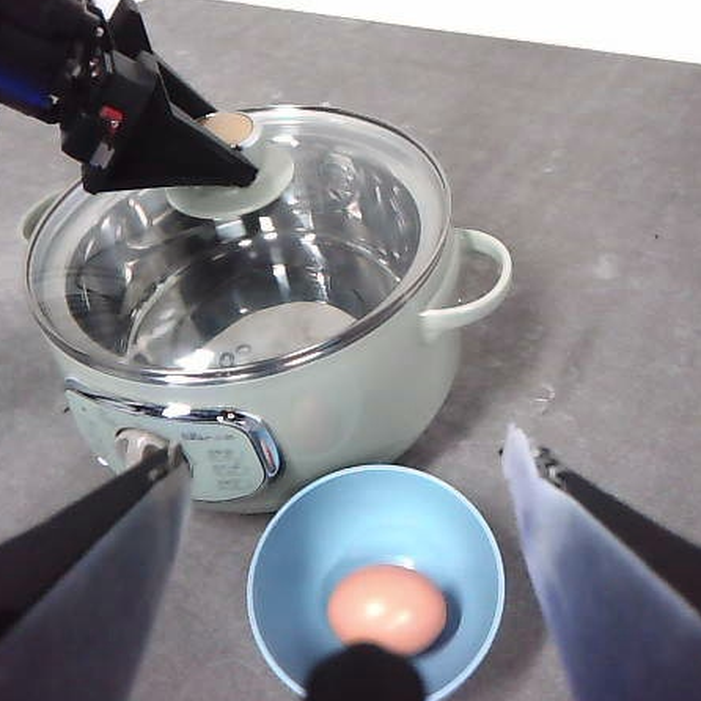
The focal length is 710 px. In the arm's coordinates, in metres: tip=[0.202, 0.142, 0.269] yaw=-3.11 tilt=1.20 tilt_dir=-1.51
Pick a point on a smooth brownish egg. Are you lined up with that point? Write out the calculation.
Smooth brownish egg: at (387, 607)
Going straight down, the gripper lands: below the picture
Error right in the picture ≈ 0.001 m
Error up in the picture ≈ 0.079 m
Picture right, in the arm's axes = (cos(yaw), sin(yaw)) = (cos(-3.11), sin(-3.11)) = (-1.000, -0.032)
Picture up, in the arm's axes = (-sin(yaw), cos(yaw)) = (0.032, -1.000)
Move = error right * picture right + error up * picture up = 0.001 * (-1.000, -0.032) + 0.079 * (0.032, -1.000) = (0.002, -0.079) m
New position = tip + move = (0.202, 0.142) + (0.002, -0.079) = (0.204, 0.063) m
Distance to move = sqrt(0.002^2 + (-0.079)^2) = 0.079 m
Lined up (within 0.02 m)? 0.079 >= 0.02, so no
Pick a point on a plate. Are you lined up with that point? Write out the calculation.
Plate: at (288, 580)
Going straight down, the gripper lands: below the picture
Error right in the picture ≈ -0.048 m
Error up in the picture ≈ 0.096 m
Picture right, in the arm's axes = (cos(yaw), sin(yaw)) = (cos(-3.11), sin(-3.11)) = (-1.000, -0.032)
Picture up, in the arm's axes = (-sin(yaw), cos(yaw)) = (0.032, -1.000)
Move = error right * picture right + error up * picture up = -0.048 * (-1.000, -0.032) + 0.096 * (0.032, -1.000) = (0.051, -0.094) m
New position = tip + move = (0.202, 0.142) + (0.051, -0.094) = (0.253, 0.048) m
Distance to move = sqrt(0.051^2 + (-0.094)^2) = 0.107 m
Lined up (within 0.02 m)? 0.107 >= 0.02, so no
